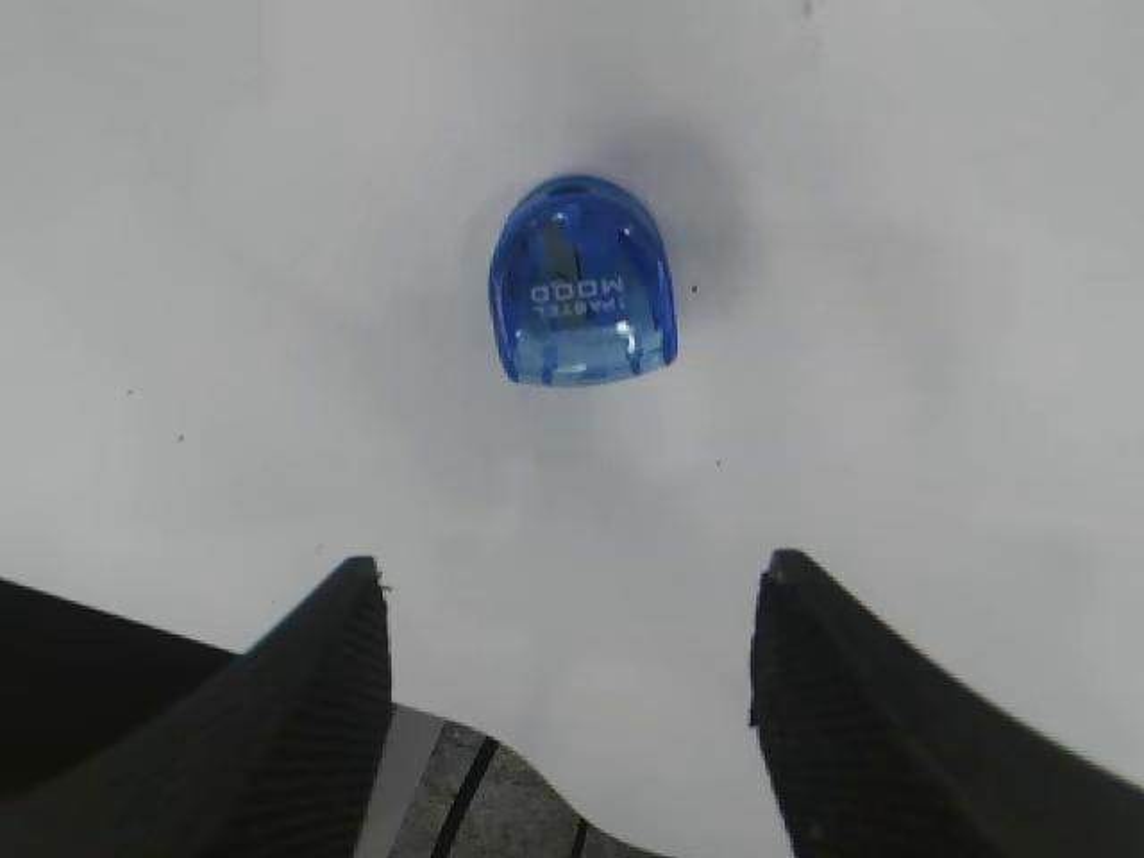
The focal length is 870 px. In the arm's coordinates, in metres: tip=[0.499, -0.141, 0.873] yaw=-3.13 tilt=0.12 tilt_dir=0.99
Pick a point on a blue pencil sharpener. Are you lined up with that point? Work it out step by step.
Blue pencil sharpener: pixel (581, 302)
Where the gripper would land: (582, 359)
Offset right in the picture ≈ -0.001 m
Offset up in the picture ≈ 0.013 m
Picture right, in the arm's axes = (cos(yaw), sin(yaw)) = (cos(-3.13), sin(-3.13)) = (-1.000, -0.012)
Picture up, in the arm's axes = (-sin(yaw), cos(yaw)) = (0.012, -1.000)
Move = offset right × picture right + offset up × picture up = -0.001 × (-1.000, -0.012) + 0.013 × (0.012, -1.000) = (0.001, -0.013) m
Target = tip + move = (0.499, -0.141) + (0.001, -0.013) = (0.500, -0.154) m
Length of the move = √(0.001² + (-0.013)²) = 0.013 m
Lined up (within 0.02 m)? 0.013 < 0.02, so yes
